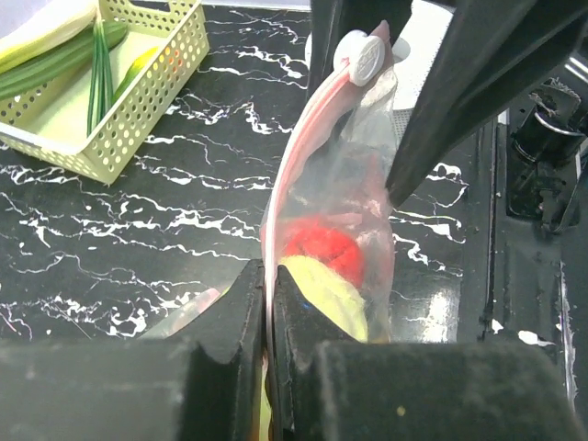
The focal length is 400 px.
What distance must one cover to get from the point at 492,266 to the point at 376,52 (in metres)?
0.354

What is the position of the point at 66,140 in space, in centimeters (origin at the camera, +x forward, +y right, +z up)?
(53.8, -31.8, 11.3)

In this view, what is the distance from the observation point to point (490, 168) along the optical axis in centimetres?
47.5

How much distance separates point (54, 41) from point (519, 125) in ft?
1.963

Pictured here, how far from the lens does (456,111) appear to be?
0.125 m

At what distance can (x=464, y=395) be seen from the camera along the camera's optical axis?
0.031 metres

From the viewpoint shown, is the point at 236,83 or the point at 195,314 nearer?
the point at 195,314

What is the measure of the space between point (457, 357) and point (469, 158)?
49.8 cm

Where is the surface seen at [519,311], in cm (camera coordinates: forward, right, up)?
(39.6, 22.0, -9.0)

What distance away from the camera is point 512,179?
1.505 feet

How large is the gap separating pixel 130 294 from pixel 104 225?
10.1cm

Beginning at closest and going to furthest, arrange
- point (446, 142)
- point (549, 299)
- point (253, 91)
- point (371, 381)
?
1. point (371, 381)
2. point (446, 142)
3. point (549, 299)
4. point (253, 91)

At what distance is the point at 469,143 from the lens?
49.4 centimetres

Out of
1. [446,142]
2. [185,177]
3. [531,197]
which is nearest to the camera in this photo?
[446,142]

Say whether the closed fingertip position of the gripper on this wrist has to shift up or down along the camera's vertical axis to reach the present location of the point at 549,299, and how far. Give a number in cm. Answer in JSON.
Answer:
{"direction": "down", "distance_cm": 5.9}

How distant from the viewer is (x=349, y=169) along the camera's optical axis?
0.522ft

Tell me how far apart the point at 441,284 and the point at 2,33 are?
2.454 ft

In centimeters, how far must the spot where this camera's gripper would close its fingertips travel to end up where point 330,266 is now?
2.9

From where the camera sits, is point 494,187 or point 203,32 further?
point 203,32

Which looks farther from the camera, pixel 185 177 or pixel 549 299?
pixel 185 177

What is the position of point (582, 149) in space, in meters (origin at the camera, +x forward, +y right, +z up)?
(0.466, 0.328, 0.081)

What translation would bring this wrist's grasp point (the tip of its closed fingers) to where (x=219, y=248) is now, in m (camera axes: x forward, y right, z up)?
(0.299, -0.075, -0.013)

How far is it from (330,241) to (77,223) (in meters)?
0.420

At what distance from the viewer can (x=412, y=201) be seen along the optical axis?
46.0cm

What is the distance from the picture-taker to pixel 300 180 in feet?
0.467

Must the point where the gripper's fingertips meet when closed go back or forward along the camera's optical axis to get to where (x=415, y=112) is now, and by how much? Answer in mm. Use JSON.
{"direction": "back", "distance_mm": 28}

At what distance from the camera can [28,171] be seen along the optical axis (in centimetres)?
52.1
